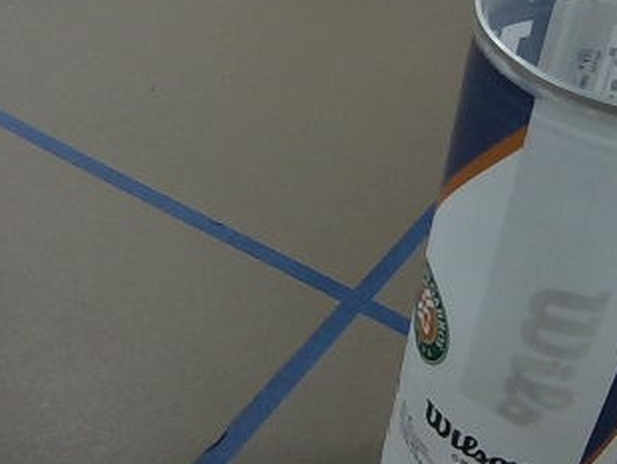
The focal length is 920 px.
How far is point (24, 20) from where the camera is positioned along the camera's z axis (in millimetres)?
589

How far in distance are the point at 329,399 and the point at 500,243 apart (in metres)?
0.180

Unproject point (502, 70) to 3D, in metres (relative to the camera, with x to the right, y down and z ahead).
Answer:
(0.043, -0.036, 0.202)

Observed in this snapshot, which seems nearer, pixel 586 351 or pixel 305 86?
pixel 586 351

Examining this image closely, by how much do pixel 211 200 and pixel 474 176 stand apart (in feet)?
0.881

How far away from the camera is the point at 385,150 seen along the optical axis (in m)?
0.519

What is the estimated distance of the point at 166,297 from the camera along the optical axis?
42.4cm

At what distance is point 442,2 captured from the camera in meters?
0.659

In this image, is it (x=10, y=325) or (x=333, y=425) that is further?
(x=10, y=325)

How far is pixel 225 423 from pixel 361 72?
27.6cm

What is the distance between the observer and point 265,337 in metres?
0.411

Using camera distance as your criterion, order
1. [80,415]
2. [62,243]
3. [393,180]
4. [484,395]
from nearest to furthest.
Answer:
1. [484,395]
2. [80,415]
3. [62,243]
4. [393,180]

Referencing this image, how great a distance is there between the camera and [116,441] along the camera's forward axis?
1.207 ft

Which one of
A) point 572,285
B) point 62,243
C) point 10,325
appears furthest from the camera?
point 62,243

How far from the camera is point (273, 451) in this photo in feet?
1.212

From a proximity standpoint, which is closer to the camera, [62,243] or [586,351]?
[586,351]

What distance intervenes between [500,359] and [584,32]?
0.301 feet

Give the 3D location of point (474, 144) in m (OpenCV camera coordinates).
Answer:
(0.040, -0.021, 0.220)

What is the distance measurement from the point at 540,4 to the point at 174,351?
0.753 feet

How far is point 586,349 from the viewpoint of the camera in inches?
9.25

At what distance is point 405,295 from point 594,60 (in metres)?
0.204

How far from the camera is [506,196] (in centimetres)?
21.7

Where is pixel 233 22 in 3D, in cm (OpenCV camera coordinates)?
(-5.0, -13.9, 61.0)
